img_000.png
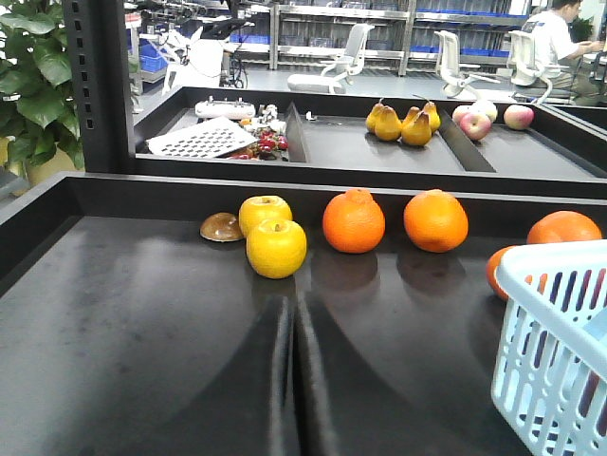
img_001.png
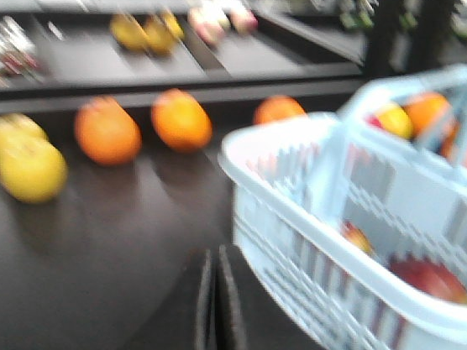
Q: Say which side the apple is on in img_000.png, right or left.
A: right
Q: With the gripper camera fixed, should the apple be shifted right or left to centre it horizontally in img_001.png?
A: right
